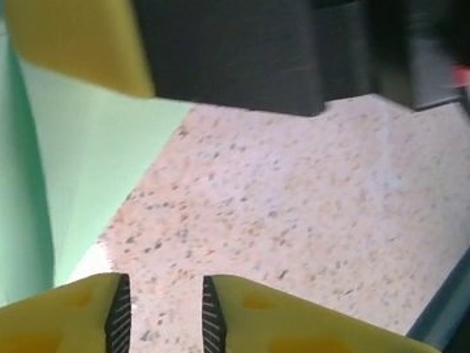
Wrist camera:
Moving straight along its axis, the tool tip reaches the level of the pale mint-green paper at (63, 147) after 59 millimeters.
